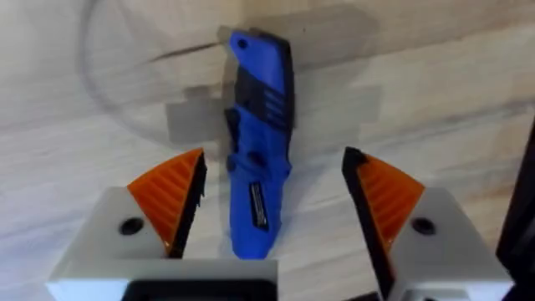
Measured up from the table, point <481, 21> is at 0.000 meters.
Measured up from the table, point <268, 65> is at 0.036 meters.
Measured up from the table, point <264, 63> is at 0.035 meters.
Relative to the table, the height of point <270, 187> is 0.040 meters.
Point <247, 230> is 0.040 meters above the table.
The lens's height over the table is 0.245 meters.
